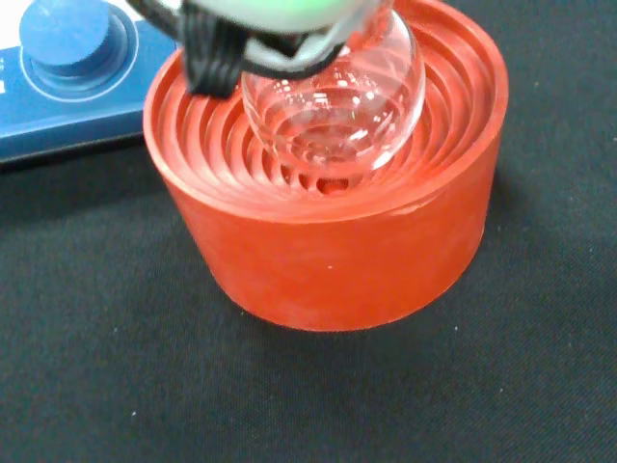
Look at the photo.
distance from camera to the red ribbed stand seen at [327, 242] (centimeters)? Answer in JSON.
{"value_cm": 13.2}
how much further is the point at [451, 26] than the point at [279, 231] from the cam
Use centimeters. Answer in JSON.
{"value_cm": 3.6}
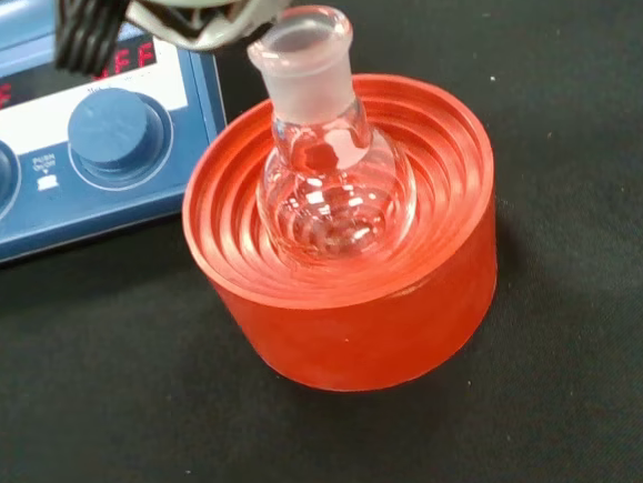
distance from camera to the point at [112, 111] (centimeters)? Answer in JSON.
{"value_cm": 25.1}
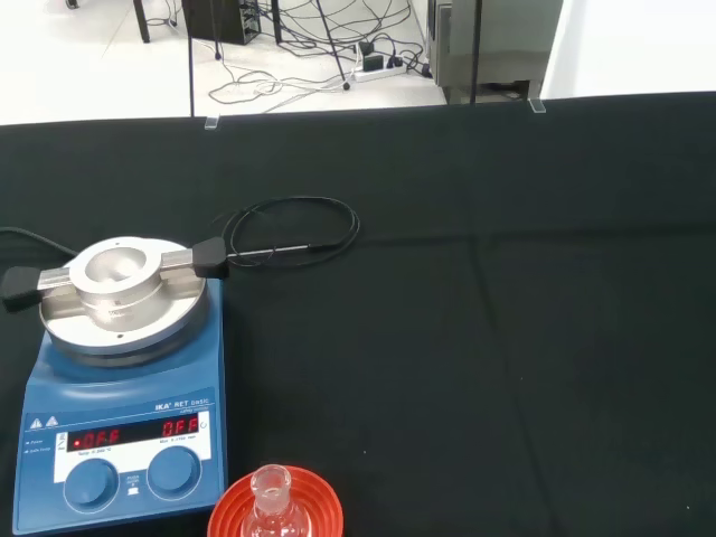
distance from camera to the point at [544, 368] (centimeters)? Answer in JSON.
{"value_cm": 65.1}
